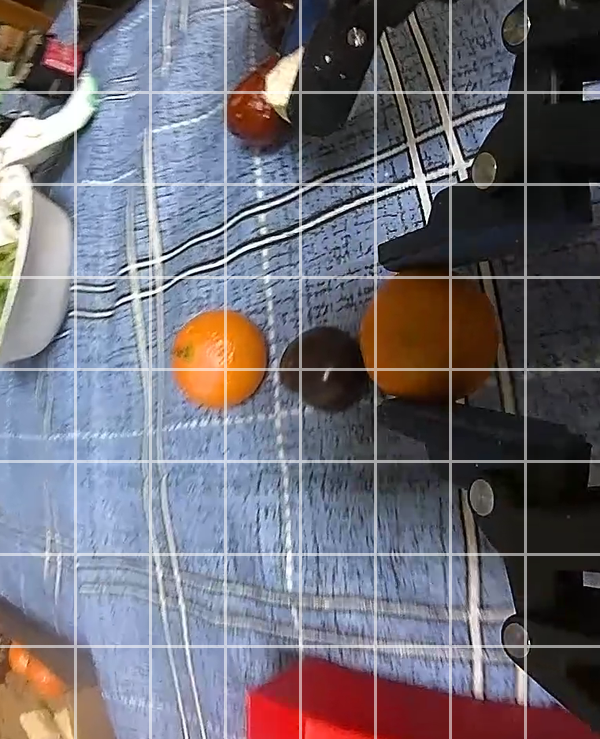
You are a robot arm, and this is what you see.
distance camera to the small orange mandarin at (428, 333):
10.9 cm.
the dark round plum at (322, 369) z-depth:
14.8 cm.
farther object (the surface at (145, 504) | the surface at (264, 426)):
The surface at (145, 504).
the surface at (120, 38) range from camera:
30.0 cm.
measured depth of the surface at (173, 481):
21.2 cm.
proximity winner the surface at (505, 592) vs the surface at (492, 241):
The surface at (492, 241).
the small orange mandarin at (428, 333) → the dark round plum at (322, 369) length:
4.6 cm.
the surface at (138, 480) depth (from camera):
22.9 cm.
